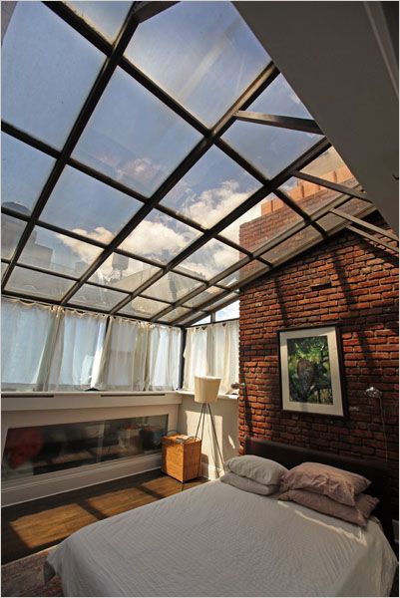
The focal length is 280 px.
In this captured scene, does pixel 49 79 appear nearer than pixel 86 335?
Yes

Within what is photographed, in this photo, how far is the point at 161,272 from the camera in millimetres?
3775

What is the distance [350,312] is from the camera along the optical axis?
322cm

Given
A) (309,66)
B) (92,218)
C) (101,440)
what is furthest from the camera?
(101,440)

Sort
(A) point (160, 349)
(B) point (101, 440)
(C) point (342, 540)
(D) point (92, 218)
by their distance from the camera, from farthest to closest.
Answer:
(A) point (160, 349) → (B) point (101, 440) → (D) point (92, 218) → (C) point (342, 540)

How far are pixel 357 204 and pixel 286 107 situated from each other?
1.48 meters

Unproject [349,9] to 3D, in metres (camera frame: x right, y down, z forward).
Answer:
(0.46, -0.89, 0.87)

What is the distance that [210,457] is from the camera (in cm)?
438

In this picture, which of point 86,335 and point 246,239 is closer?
point 246,239

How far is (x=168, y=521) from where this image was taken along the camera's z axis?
6.96ft

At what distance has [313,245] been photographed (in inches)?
144

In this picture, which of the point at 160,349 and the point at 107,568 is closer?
the point at 107,568

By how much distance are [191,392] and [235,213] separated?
3.25 metres

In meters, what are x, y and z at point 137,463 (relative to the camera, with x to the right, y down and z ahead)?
(-1.00, 2.62, 4.52)

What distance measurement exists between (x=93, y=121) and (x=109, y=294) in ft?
8.30

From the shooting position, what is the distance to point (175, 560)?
1.68 metres

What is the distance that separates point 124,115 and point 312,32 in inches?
57.4

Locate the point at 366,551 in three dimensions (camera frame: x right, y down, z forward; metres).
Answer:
(1.11, 1.68, 1.89)

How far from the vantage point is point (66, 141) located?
2.11 meters

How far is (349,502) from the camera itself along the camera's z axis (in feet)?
7.56

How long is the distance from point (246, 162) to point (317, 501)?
9.74 feet

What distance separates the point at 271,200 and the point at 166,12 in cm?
174

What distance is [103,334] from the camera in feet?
15.1
